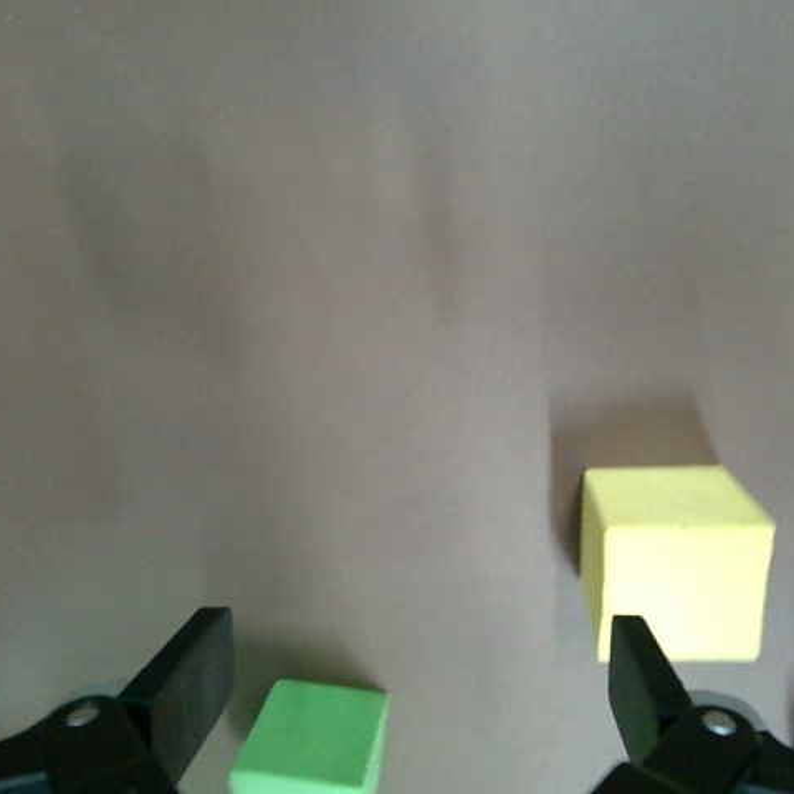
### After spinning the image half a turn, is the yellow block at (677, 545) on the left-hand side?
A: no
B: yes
B

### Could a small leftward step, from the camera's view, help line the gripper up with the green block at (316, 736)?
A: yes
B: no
A

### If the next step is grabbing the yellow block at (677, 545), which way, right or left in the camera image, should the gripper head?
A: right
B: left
A

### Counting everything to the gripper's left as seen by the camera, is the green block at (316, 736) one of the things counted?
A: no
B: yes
B

